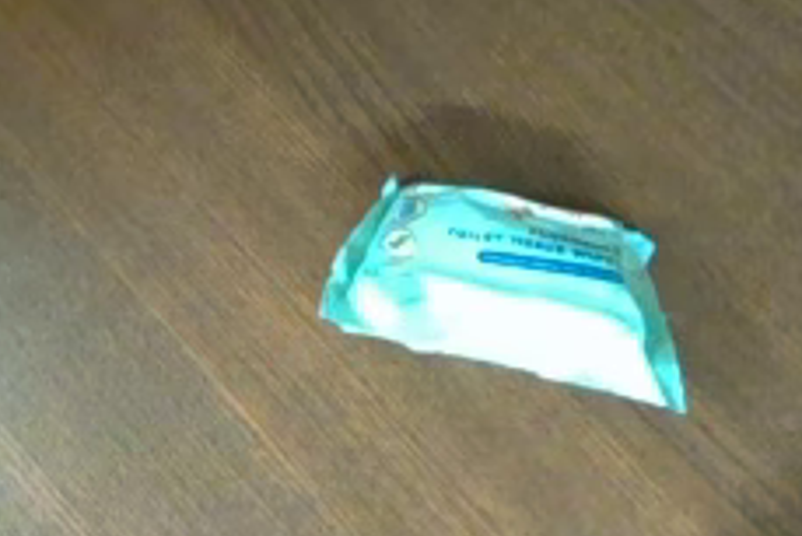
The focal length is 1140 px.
Before the grasp: does the teal wipes packet at [509, 285] fit within a 0.04m grip aperture? Return JSON.
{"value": false}
What is the true length of the teal wipes packet at [509, 285], not its size in pixels, in metres? Return JSON.
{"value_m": 0.115}
Distance of the teal wipes packet at [509, 285] from the lens, in metres? Return JSON.
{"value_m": 0.388}
